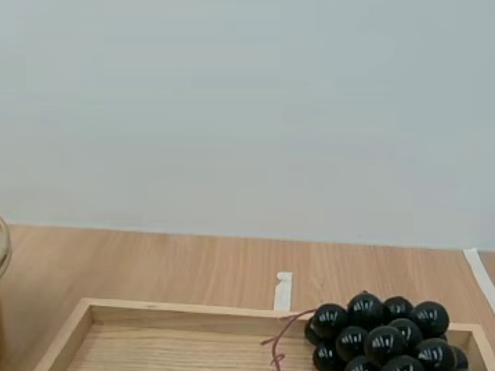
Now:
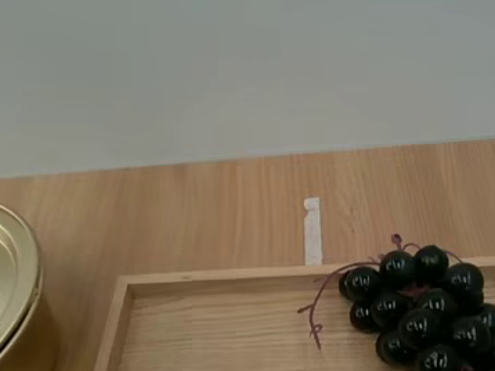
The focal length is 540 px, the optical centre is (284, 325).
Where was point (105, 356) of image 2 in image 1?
[50, 360]
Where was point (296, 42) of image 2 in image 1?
[289, 133]
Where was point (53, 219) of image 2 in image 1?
[26, 258]
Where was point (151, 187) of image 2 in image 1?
[131, 246]
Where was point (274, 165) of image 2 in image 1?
[252, 244]
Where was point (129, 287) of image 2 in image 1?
[90, 308]
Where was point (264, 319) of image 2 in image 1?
[224, 355]
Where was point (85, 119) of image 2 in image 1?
[82, 175]
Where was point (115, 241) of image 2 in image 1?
[84, 282]
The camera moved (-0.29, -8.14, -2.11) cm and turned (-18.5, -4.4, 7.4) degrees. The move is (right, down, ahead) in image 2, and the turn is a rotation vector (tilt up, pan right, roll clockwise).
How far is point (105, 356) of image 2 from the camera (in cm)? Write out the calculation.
Match in image 1: (50, 360)
Lens distortion: small
With the camera's turn undone = (50, 360) rotated by (18.5, 4.4, -7.4) degrees = (88, 212)
Disparity in y = 212 - 356 = -144 px
Pixels from centre = 212 - 325 = -113 px
Depth = (focal length * move down - pixels from centre * move ahead) / disparity = (540 * (-8.14) - (-113) * (-2.11)) / (-144) = (-4395.6 - 238.43) / (-144) = -4634.03 / (-144) = 32.2 cm
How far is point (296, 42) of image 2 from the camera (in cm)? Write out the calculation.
Match in image 1: (289, 133)
Lens distortion: small
With the camera's turn undone = (289, 133) rotated by (18.5, 4.4, -7.4) degrees = (293, -100)
Disparity in y = -100 - 42 = -142 px
Pixels from centre = -100 - 325 = -425 px
Depth = (focal length * move down - pixels from centre * move ahead) / disparity = (540 * (-8.14) - (-425) * (-2.11)) / (-142) = (-4395.6 - 896.75) / (-142) = -5292.35 / (-142) = 37.3 cm
